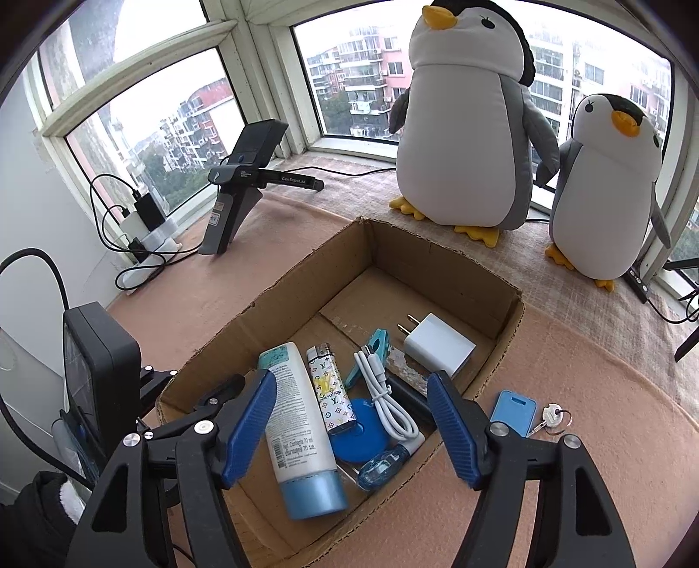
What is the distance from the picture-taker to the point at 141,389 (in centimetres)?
16.1

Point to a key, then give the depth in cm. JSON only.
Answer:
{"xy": [550, 417], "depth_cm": 15.8}

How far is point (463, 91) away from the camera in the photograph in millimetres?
181

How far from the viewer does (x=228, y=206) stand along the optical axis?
1.117ft

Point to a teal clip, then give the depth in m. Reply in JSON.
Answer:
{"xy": [379, 339], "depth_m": 0.215}

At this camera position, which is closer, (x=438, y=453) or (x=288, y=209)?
(x=438, y=453)

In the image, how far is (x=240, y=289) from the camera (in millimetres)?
312

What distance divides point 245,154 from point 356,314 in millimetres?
286

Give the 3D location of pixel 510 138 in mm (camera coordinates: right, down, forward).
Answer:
(158, -162, 195)

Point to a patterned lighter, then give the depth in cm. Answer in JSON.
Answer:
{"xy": [328, 388], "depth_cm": 19.6}

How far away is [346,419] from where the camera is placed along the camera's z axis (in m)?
0.172

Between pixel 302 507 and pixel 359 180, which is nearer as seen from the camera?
pixel 302 507

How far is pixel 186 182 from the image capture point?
45.7 centimetres

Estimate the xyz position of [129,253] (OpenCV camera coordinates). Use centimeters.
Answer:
(-39.3, -8.8, 35.4)

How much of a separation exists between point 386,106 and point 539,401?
48.7cm

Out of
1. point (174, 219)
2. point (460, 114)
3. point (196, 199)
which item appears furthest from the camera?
point (196, 199)

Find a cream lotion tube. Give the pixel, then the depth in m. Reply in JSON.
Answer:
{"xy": [299, 428], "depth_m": 0.168}

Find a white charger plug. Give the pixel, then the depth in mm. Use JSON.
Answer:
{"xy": [437, 344], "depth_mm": 192}

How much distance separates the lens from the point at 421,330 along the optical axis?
20.1cm

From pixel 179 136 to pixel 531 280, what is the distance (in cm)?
64.5

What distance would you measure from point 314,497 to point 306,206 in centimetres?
36.9

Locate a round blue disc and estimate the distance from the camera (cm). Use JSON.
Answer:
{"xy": [358, 432], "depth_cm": 17.6}

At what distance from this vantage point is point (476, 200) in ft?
0.839
